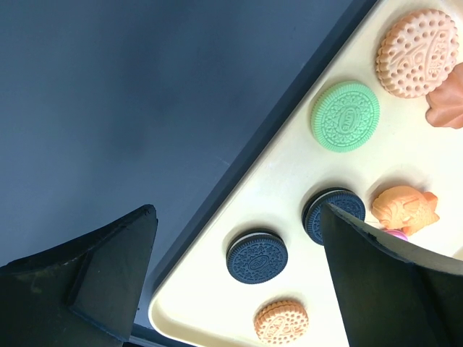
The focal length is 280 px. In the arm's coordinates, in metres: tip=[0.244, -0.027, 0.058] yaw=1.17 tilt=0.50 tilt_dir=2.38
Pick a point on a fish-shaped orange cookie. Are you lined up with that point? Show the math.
Fish-shaped orange cookie: pixel (401, 207)
Spot straight below the gripper: (224, 176)
Gap right in the picture: about 0.123 m
Gap up in the picture: about -0.027 m
Picture right, in the arm's axes = (cos(yaw), sin(yaw)) = (cos(1.17), sin(1.17)) = (0.390, 0.921)
Picture up, in the arm's axes = (-sin(yaw), cos(yaw)) = (-0.921, 0.390)
Move = gap right * picture right + gap up * picture up = 0.123 * (0.390, 0.921) + (-0.027) * (-0.921, 0.390) = (0.073, 0.103) m
Target = tip + move = (0.244, -0.027) + (0.073, 0.103) = (0.317, 0.076) m
Distance to move = sqrt(0.073^2 + 0.103^2) = 0.126 m
Lined up (within 0.02 m)? 0.126 >= 0.02, so no
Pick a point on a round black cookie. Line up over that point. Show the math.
Round black cookie: pixel (257, 253)
Spot straight below the gripper: (224, 176)
Gap right in the picture: about 0.021 m
Gap up in the picture: about -0.056 m
Picture right, in the arm's axes = (cos(yaw), sin(yaw)) = (cos(1.17), sin(1.17)) = (0.390, 0.921)
Picture up, in the arm's axes = (-sin(yaw), cos(yaw)) = (-0.921, 0.390)
Move = gap right * picture right + gap up * picture up = 0.021 * (0.390, 0.921) + (-0.056) * (-0.921, 0.390) = (0.060, -0.002) m
Target = tip + move = (0.244, -0.027) + (0.060, -0.002) = (0.304, -0.029) m
Distance to move = sqrt(0.060^2 + (-0.002)^2) = 0.060 m
Already lined up (within 0.02 m)? 0.060 >= 0.02, so no
